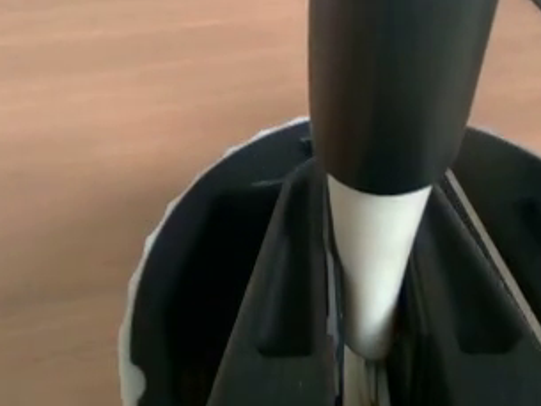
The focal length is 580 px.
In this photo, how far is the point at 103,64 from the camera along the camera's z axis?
0.494 m

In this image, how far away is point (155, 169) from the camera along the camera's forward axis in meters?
0.426

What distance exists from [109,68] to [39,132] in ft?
0.287

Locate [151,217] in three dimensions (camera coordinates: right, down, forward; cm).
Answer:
(-8.1, 1.0, 39.9)

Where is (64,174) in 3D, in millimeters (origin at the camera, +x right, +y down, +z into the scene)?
(-144, -20, 416)

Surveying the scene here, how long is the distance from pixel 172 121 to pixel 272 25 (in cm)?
14.6

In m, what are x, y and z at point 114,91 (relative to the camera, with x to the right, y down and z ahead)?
(-0.125, -0.090, 0.473)

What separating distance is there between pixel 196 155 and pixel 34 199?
115 mm

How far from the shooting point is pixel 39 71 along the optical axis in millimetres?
481

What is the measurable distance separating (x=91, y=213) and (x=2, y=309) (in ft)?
0.271

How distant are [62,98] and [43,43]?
0.075 m

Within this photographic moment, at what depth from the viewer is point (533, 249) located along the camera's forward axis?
0.158m

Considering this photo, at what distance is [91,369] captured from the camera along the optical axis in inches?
13.01

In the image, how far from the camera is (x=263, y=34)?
0.521m

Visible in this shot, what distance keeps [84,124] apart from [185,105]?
0.256ft

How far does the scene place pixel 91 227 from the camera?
0.390m

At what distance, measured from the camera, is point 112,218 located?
1.298 feet

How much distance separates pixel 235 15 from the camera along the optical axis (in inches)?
21.35
